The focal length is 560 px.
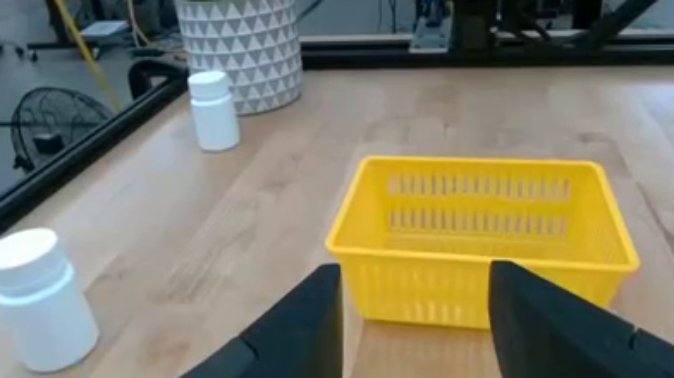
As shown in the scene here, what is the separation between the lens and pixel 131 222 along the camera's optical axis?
17.57 inches

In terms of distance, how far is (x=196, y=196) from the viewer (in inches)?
18.68

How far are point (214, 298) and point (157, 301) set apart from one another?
3.6cm

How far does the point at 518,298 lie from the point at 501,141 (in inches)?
17.77

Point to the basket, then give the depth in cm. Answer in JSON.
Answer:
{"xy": [484, 239], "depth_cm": 36.8}

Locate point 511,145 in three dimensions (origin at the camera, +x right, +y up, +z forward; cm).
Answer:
(16.1, 4.1, 50.7)

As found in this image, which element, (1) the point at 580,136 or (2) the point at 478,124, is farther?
(2) the point at 478,124

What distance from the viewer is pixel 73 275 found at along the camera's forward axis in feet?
1.021

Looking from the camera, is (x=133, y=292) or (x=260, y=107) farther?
(x=260, y=107)

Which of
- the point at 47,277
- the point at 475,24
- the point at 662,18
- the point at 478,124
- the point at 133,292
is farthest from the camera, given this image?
the point at 662,18

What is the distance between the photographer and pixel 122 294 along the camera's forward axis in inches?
14.35

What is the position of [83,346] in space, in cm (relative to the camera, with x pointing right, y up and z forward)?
(-14.2, -8.8, 31.8)

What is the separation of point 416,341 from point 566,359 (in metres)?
0.240

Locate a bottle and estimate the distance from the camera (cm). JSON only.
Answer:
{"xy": [42, 296], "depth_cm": 29.3}

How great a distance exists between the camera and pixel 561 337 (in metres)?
0.073

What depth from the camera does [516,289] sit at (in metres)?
0.089

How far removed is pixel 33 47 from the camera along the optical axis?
4004mm

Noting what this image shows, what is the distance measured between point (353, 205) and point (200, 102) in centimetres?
25.6

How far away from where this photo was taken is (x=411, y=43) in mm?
756
